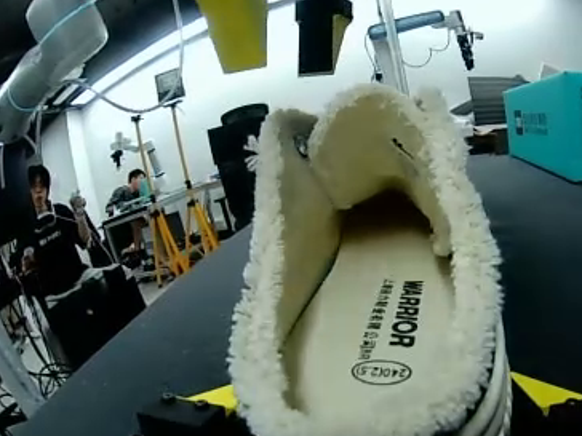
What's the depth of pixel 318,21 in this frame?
About 16.0 centimetres.

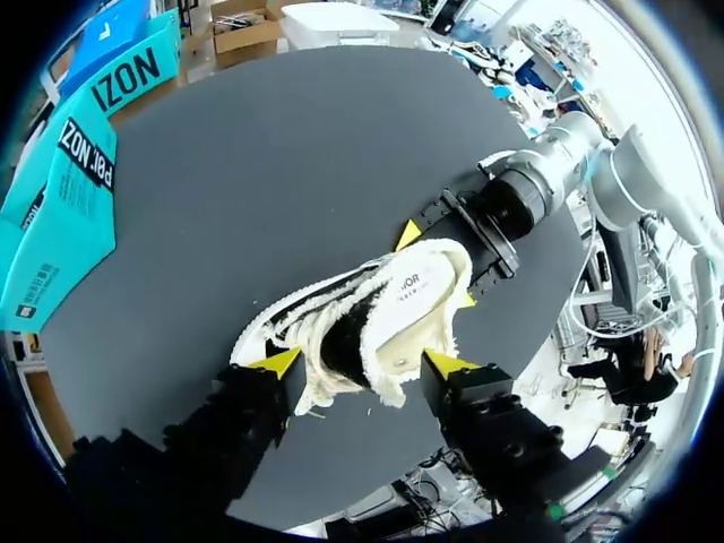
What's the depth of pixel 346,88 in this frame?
About 30.9 centimetres.

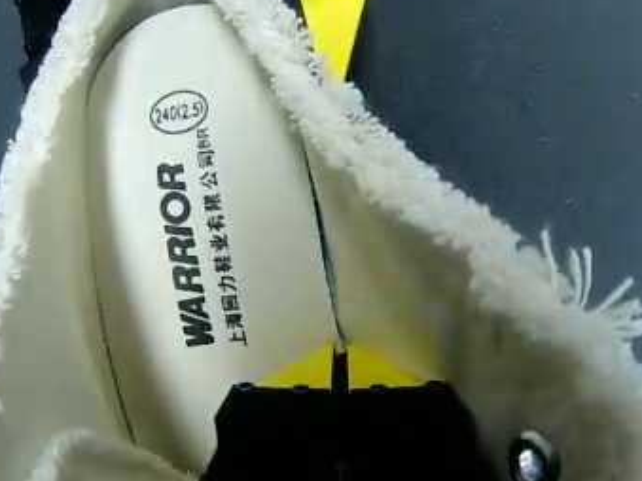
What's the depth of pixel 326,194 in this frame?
About 9.3 centimetres.

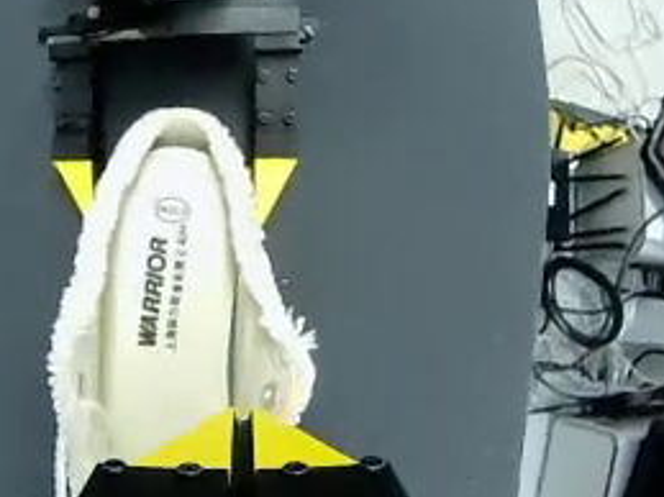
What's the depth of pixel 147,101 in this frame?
About 26.8 centimetres.

